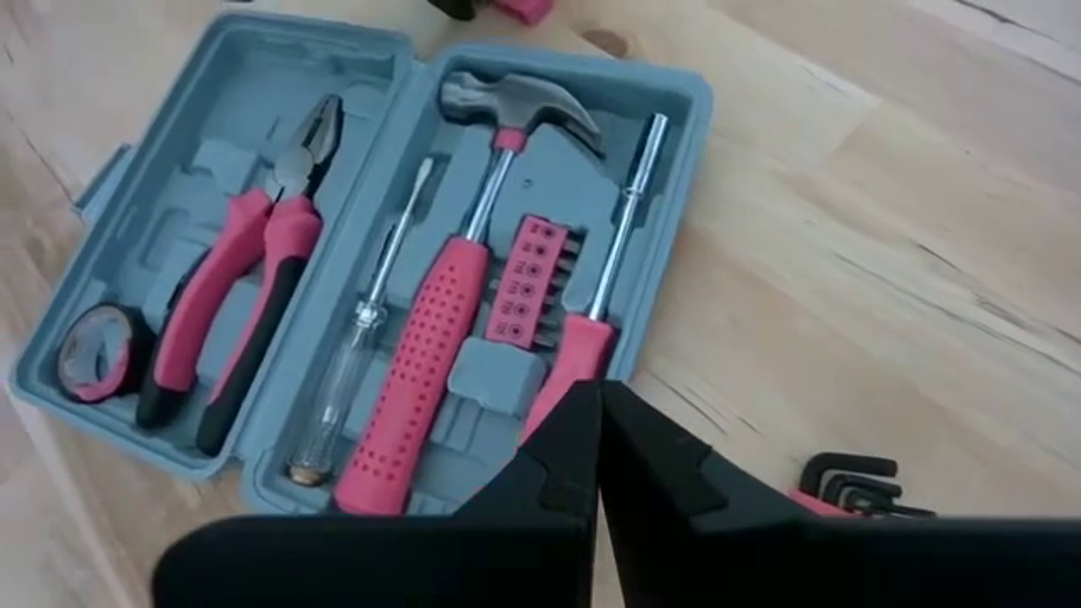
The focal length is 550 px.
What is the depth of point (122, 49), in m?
0.323
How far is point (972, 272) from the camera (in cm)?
18.8
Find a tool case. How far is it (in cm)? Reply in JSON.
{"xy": [272, 59], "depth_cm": 27.8}
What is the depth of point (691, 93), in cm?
20.5
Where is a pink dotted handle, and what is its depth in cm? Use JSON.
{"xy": [374, 487], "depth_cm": 18.7}
